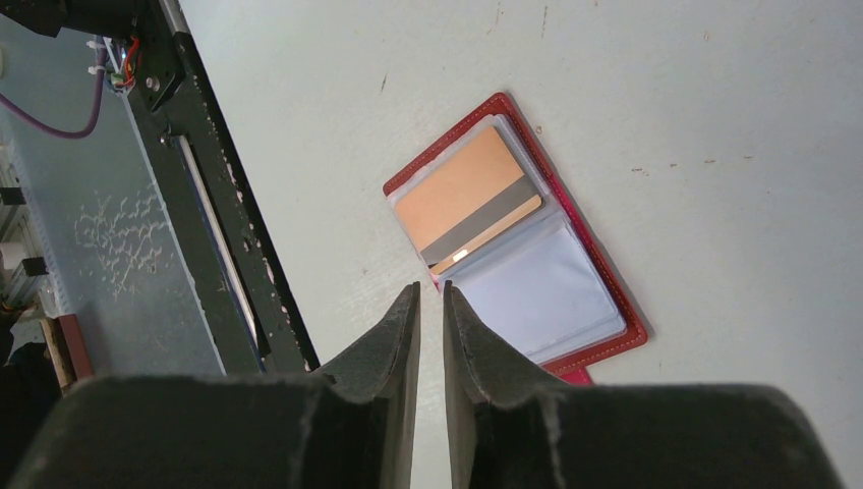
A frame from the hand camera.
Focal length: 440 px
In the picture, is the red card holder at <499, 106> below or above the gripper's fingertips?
The red card holder at <499, 106> appears above the gripper's fingertips in the picture.
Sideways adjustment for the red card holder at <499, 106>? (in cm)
3.9 centimeters right, roughly.
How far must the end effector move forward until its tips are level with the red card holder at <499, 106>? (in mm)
Approx. 140 millimeters.
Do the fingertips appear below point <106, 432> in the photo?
No.
